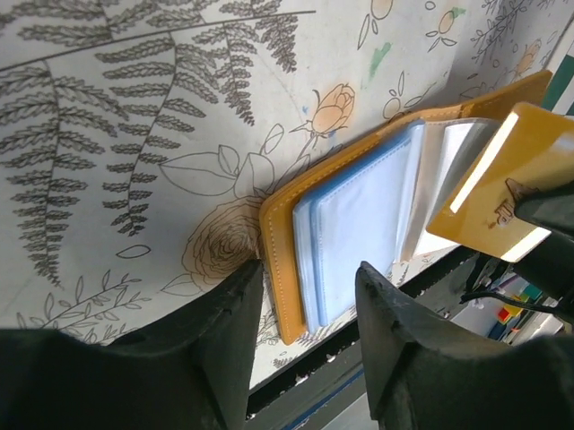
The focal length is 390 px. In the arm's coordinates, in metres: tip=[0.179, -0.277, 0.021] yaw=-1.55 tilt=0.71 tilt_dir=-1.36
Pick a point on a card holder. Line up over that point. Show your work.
Card holder: at (492, 105)
Spot straight below the gripper: (300, 262)
Offset right in the picture ~ 0.104 m
Offset up in the picture ~ 0.036 m
Picture right, in the arm's axes = (cos(yaw), sin(yaw)) = (cos(-1.55), sin(-1.55)) = (0.021, -1.000)
Picture up, in the arm's axes = (-sin(yaw), cos(yaw)) = (1.000, 0.021)
Move = offset right * picture right + offset up * picture up = 0.104 * (0.021, -1.000) + 0.036 * (1.000, 0.021) = (0.038, -0.103) m
Goal = tip + move = (0.179, -0.277) + (0.038, -0.103) = (0.217, -0.380) m
Distance to move = sqrt(0.038**2 + (-0.103)**2) = 0.110 m
Already lined up (within 0.02 m)? 0.110 >= 0.02, so no
